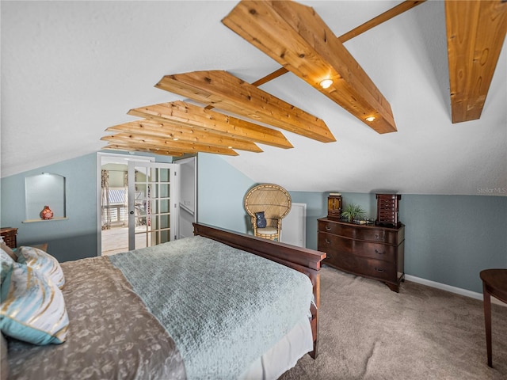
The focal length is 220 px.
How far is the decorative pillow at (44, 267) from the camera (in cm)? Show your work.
Edges: (14, 250), (64, 282)
Physical span ≈ 42.0 cm
Span in the image = √((64 − 14)² + (282 − 250)²) = 59 px
Distance from the camera = focal length × physical span / span in the image = 220 × 42.0 / 59 = 156.6 cm
